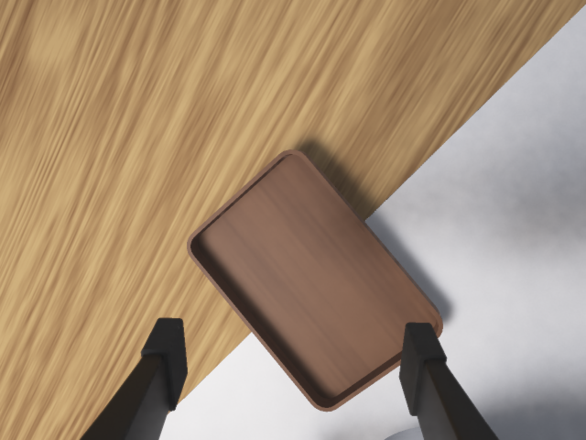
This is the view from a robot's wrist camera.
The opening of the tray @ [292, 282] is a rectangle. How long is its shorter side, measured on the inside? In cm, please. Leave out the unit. 6.7
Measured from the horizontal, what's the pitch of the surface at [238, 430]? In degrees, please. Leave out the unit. 0
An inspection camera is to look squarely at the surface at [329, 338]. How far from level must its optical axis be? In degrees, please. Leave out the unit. 90
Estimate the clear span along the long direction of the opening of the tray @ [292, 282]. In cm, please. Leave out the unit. 9.9
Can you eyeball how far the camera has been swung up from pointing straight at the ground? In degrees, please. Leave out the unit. 14
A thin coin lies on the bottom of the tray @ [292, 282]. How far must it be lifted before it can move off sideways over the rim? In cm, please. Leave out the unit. 0.8
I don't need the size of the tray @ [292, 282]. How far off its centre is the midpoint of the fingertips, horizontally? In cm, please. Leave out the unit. 0.7
